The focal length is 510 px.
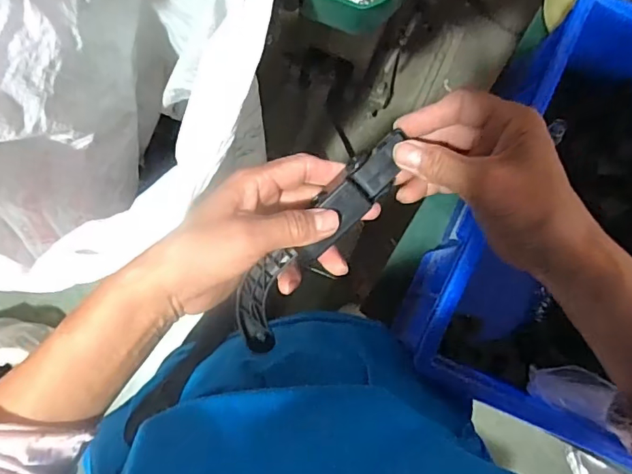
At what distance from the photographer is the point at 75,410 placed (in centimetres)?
29.5

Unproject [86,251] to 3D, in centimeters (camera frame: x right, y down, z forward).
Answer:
(-21.3, 1.4, 46.8)

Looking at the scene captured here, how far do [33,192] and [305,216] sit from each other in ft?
1.837

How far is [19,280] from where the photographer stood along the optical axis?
1.482 ft

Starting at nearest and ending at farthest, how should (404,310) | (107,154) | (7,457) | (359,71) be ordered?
(7,457)
(404,310)
(107,154)
(359,71)

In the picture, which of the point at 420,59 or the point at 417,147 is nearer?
the point at 417,147

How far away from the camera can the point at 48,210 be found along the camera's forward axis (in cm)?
76.3

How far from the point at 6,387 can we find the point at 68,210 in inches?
23.70

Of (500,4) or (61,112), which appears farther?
(500,4)

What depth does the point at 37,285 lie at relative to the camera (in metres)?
0.451

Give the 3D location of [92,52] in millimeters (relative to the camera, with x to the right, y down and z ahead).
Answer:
(-260, -214, 588)

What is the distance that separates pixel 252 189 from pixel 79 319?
0.415ft

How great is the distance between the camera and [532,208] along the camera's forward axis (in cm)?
27.3

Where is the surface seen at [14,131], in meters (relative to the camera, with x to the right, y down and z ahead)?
(-0.318, -0.111, 0.533)

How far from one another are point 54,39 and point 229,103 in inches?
9.91

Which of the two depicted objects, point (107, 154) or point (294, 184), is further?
point (107, 154)

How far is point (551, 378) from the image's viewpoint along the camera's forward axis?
43.6 centimetres

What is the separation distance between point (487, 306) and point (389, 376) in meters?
0.206

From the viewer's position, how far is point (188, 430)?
26.5 centimetres

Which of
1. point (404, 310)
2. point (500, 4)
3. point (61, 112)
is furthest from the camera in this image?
point (500, 4)

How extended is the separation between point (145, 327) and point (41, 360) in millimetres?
58

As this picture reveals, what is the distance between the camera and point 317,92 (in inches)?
43.86

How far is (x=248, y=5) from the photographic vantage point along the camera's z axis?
362mm
